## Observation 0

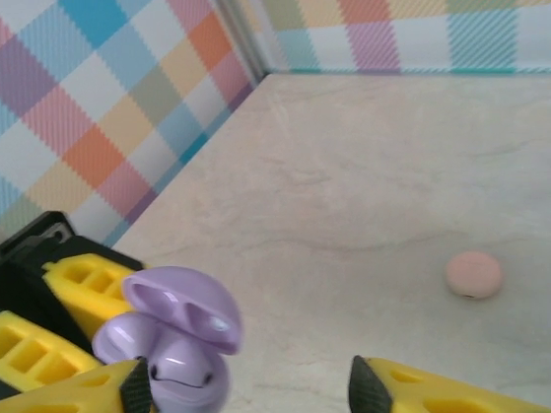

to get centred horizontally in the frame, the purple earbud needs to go right.
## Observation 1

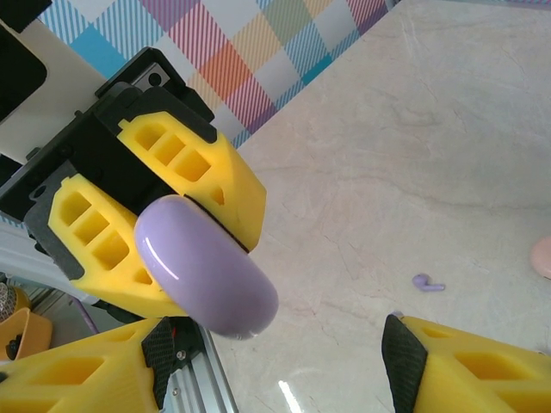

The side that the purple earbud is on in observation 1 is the right.
